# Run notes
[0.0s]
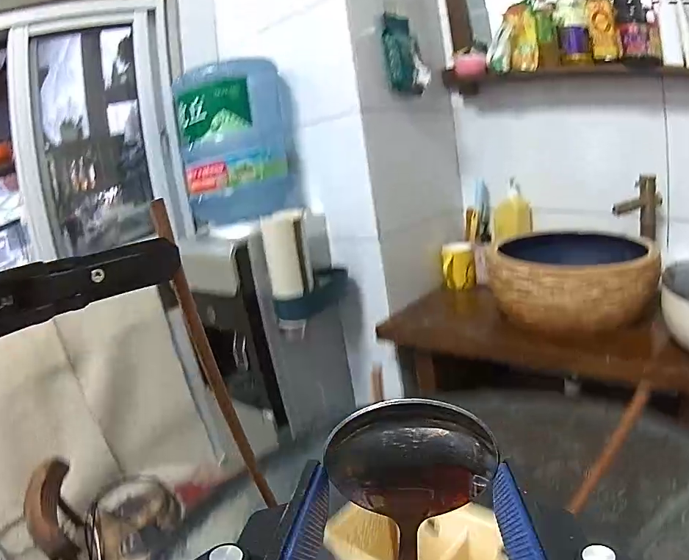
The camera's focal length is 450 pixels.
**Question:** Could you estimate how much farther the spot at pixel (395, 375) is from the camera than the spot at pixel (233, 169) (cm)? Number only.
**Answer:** 15.3

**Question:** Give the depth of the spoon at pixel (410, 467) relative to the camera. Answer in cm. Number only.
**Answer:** 11.4

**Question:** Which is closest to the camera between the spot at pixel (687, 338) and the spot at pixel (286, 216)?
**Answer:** spot at pixel (687, 338)

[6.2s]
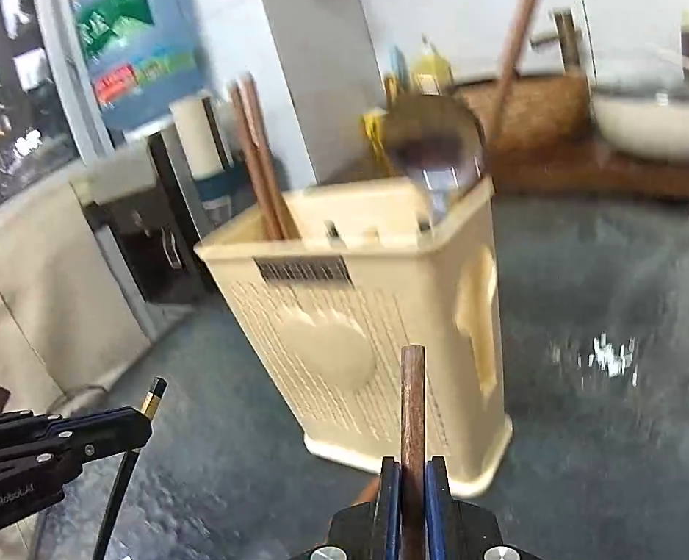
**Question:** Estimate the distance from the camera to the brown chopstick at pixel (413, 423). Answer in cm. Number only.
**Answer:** 11.2

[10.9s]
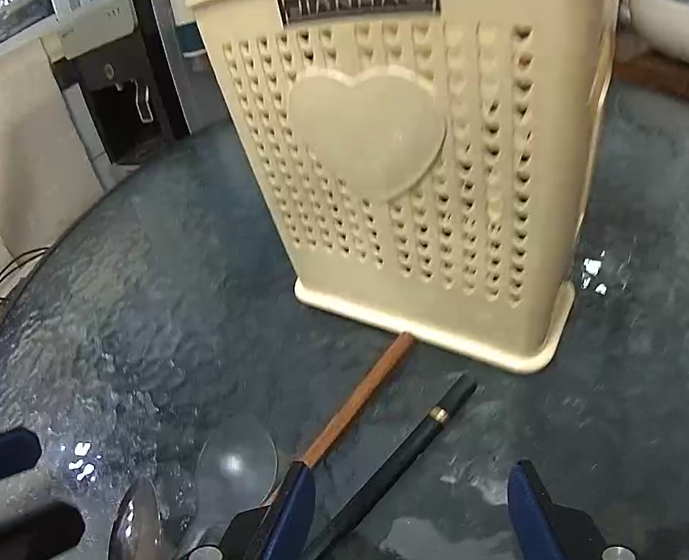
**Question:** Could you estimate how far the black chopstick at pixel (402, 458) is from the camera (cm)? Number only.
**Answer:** 15.4

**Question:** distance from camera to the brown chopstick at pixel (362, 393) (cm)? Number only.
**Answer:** 17.6

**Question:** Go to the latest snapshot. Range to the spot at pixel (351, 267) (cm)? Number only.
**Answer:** 19.7

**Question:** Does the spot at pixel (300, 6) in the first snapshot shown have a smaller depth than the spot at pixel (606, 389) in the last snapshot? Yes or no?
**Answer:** No

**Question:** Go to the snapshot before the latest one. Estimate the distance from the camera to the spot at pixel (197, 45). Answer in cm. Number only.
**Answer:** 99.1

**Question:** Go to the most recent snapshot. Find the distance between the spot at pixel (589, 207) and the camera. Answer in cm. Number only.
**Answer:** 25.5

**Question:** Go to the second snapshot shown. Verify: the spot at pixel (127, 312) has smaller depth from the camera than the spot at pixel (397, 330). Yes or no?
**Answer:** No

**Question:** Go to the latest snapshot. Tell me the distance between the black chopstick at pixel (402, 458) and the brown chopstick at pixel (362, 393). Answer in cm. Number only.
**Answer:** 3.2

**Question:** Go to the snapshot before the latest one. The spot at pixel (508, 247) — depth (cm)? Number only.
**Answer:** 48.1

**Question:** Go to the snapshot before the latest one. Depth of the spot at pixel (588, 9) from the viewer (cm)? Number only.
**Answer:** 84.0

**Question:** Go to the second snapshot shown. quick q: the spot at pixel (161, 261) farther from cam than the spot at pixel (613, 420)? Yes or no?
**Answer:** Yes

